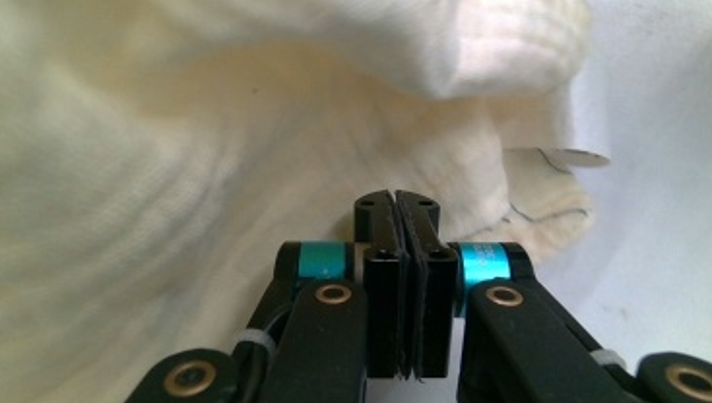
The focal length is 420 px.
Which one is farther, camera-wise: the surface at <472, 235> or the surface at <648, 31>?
The surface at <648, 31>.
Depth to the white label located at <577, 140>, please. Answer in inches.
Approximately 4.7 inches.
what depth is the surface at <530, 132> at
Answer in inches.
Approximately 4.9 inches.
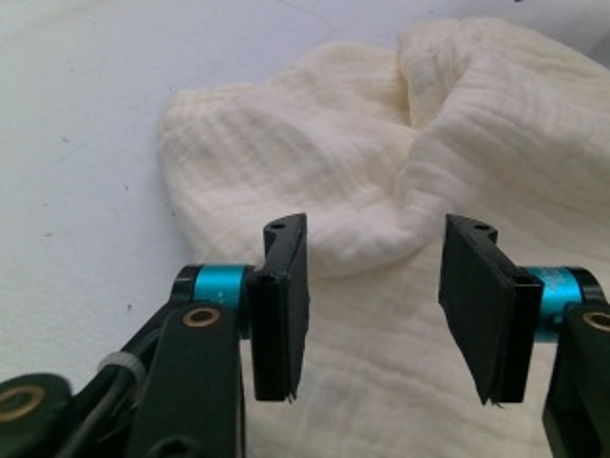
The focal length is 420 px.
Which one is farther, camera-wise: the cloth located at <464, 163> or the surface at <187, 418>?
The cloth located at <464, 163>.
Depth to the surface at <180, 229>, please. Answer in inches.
Approximately 7.4 inches.
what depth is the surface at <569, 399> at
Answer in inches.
Approximately 2.6 inches.
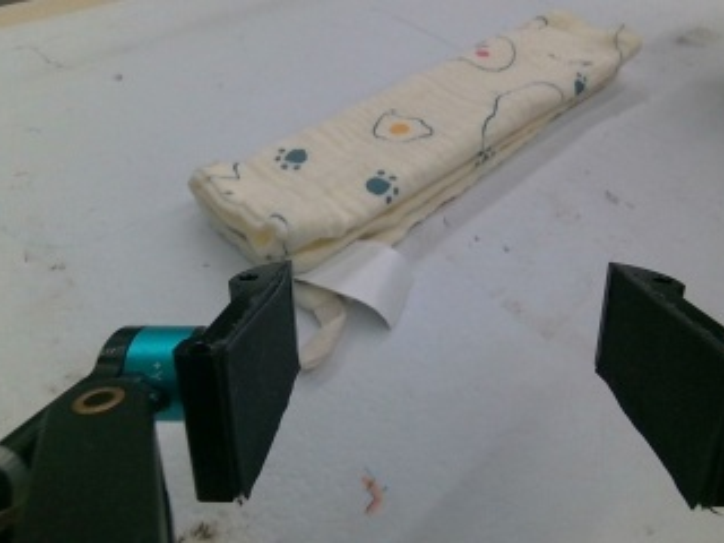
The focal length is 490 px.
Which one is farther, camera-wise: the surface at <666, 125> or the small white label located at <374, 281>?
The surface at <666, 125>.
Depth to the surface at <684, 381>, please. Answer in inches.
Approximately 2.9 inches.
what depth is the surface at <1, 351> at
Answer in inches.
Approximately 7.1 inches.
